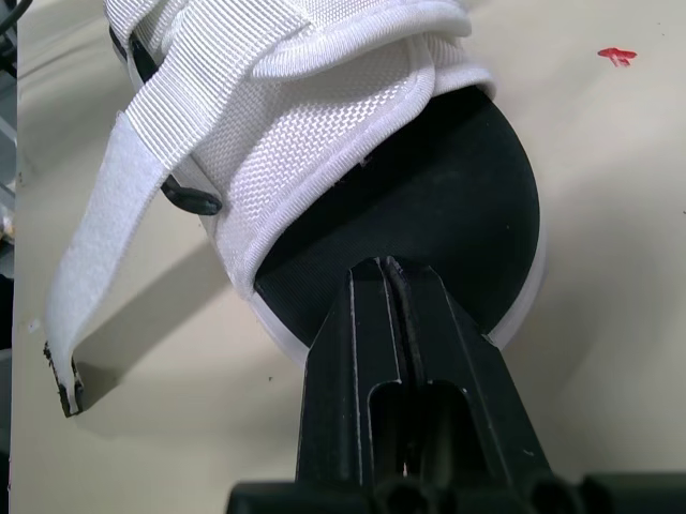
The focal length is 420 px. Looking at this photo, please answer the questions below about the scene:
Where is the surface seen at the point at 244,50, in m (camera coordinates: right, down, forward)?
(-0.020, -0.043, 0.086)

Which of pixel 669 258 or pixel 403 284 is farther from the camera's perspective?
pixel 669 258

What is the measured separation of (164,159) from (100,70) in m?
0.205

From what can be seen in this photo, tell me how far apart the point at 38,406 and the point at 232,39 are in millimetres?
119

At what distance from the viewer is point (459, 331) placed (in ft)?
0.224

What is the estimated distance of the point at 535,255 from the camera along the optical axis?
10.8 cm

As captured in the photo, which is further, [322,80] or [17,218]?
[17,218]

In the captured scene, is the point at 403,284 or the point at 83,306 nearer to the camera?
the point at 403,284

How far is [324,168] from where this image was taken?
0.307 ft

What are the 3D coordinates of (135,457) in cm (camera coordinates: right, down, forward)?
(-5.4, 5.2, 10.9)

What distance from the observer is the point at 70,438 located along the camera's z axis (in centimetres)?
11.6

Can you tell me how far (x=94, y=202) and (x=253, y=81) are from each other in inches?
1.97

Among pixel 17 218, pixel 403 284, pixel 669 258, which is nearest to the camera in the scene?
pixel 403 284

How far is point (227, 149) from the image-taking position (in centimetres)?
9.8

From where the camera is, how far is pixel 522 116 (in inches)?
5.68

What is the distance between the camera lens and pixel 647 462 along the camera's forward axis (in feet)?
0.274

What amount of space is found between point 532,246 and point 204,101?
8.6cm

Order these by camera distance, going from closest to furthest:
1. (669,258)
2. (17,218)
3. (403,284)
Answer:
1. (403,284)
2. (669,258)
3. (17,218)

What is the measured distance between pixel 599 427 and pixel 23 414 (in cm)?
15.4

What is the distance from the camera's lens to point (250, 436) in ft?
0.343

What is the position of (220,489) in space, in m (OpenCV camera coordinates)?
(-0.029, 0.055, 0.099)

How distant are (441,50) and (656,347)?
86 mm

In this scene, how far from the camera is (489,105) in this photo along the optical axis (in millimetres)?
120
